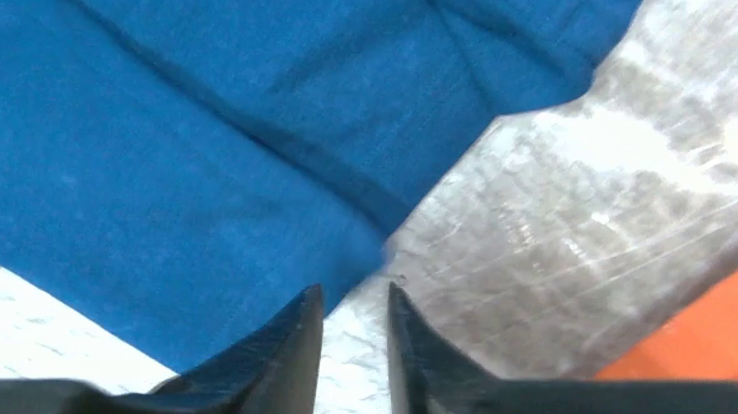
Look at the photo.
Along the tool axis, the cloth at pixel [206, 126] sits beyond the tool tip by 5.5 centimeters.
The left/right displacement of the cloth relative to the tool tip is 5.1 centimeters left.
